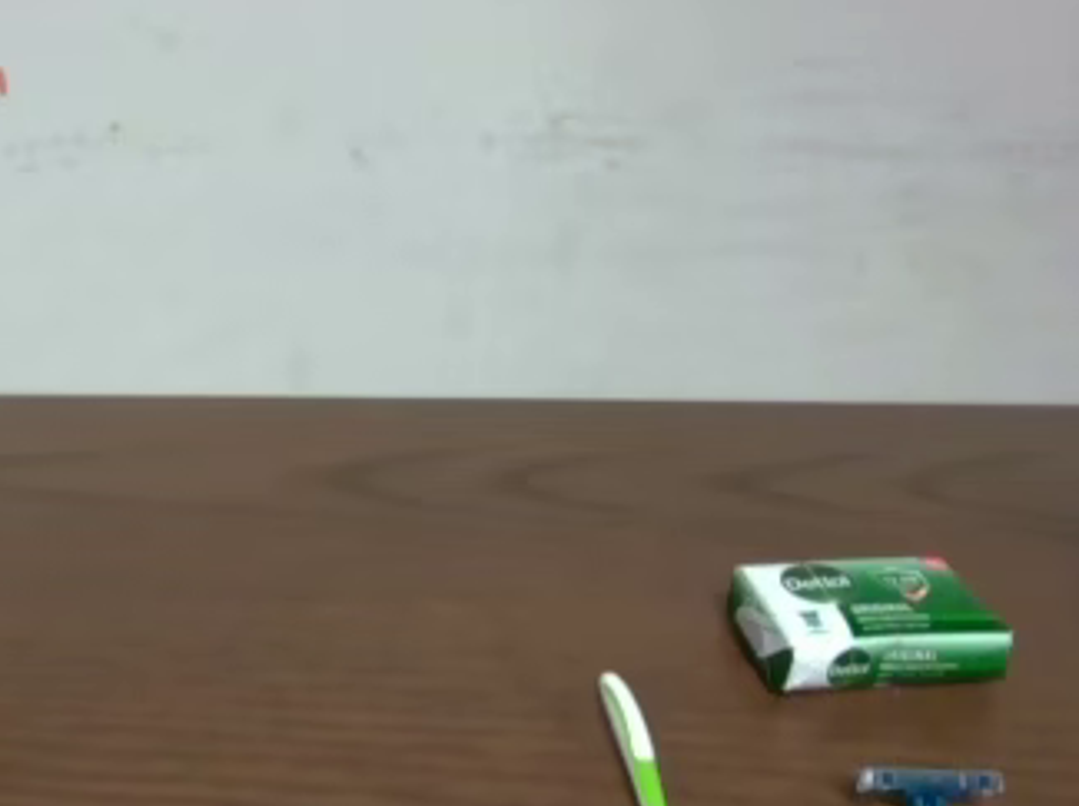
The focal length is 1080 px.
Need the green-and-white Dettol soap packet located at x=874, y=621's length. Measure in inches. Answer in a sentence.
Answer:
The longest side of the green-and-white Dettol soap packet located at x=874, y=621 is approximately 3.6 inches.
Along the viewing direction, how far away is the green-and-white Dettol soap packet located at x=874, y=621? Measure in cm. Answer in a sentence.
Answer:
The estimated depth of the green-and-white Dettol soap packet located at x=874, y=621 from the camera is 38.5 centimetres.
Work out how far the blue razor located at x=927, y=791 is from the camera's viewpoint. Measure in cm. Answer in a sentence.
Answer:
The blue razor located at x=927, y=791 sits 33.9 centimetres from the camera.
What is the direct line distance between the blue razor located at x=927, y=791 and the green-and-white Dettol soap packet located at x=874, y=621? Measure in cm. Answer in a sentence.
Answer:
A straight line from the blue razor located at x=927, y=791 to the green-and-white Dettol soap packet located at x=874, y=621 would be 6.9 centimetres long.
